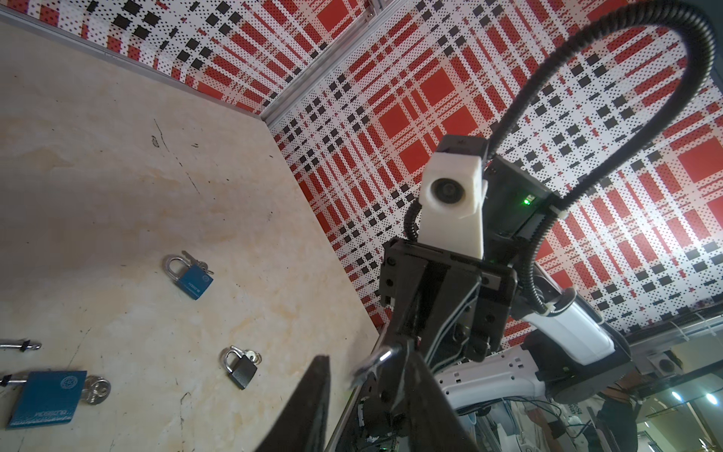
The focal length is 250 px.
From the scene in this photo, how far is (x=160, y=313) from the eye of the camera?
0.314 m

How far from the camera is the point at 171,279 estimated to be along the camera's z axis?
342 mm

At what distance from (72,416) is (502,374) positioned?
1.709 ft

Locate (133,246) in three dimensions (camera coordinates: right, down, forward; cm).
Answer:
(-29.8, 2.8, 32.4)

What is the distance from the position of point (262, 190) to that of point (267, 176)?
60 mm

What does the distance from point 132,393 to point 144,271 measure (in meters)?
0.129

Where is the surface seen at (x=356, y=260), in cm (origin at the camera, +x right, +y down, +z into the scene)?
(-3.3, 11.0, 82.0)

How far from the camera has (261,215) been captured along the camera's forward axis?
562mm

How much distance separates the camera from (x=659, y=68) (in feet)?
1.836

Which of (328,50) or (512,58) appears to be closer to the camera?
(512,58)

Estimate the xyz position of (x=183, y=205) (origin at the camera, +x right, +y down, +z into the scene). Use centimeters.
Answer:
(-29.8, -2.7, 41.2)

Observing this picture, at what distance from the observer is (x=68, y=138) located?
0.322 m

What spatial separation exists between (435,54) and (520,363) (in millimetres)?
701

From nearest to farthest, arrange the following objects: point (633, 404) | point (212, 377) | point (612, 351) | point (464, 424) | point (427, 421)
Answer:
1. point (427, 421)
2. point (212, 377)
3. point (612, 351)
4. point (633, 404)
5. point (464, 424)

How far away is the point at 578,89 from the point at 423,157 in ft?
1.256

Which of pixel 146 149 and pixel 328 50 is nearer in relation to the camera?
pixel 146 149

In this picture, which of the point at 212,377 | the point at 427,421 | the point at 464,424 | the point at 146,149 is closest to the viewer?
the point at 427,421

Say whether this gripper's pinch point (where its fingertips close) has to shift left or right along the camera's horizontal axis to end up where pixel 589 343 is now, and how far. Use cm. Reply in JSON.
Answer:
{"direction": "right", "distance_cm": 30.7}

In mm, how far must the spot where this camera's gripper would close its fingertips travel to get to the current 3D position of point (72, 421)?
306

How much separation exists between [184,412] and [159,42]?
0.617 meters

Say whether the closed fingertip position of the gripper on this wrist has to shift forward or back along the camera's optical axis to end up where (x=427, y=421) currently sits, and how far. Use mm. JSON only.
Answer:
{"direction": "back", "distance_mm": 30}

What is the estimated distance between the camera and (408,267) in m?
0.184

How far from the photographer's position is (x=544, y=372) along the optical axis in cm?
40.1

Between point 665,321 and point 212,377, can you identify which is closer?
point 212,377

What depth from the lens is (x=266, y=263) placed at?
505 millimetres

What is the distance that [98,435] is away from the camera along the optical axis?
22.9 centimetres

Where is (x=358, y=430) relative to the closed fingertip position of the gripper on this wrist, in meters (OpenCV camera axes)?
(-0.015, 0.311, 0.381)
